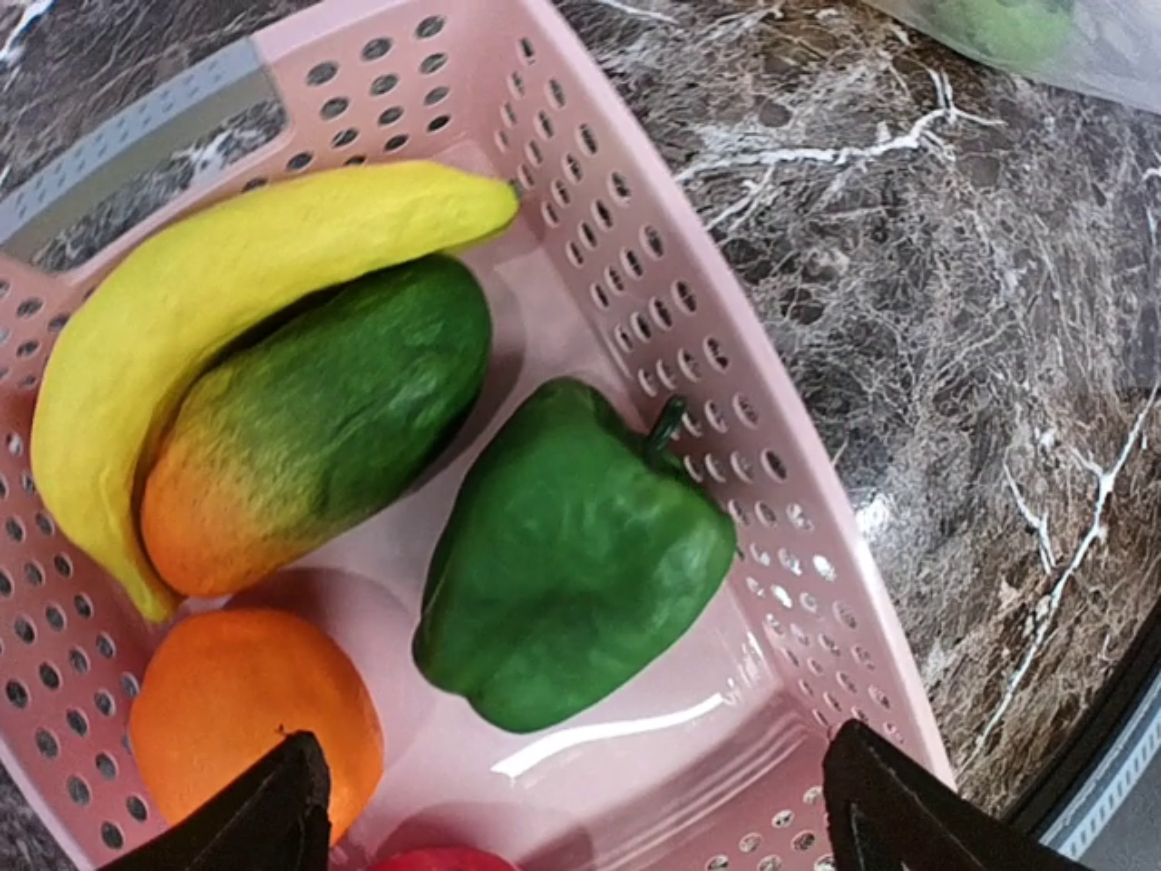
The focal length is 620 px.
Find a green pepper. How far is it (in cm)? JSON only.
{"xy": [583, 552], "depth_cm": 13.6}
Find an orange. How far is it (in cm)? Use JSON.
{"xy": [240, 679], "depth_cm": 13.0}
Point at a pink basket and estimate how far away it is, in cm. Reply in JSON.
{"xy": [692, 770], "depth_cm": 20.5}
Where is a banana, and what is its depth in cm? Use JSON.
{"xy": [247, 254], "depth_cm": 12.5}
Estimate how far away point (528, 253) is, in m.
0.20
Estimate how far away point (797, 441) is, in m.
0.13
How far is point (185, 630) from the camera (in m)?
0.14
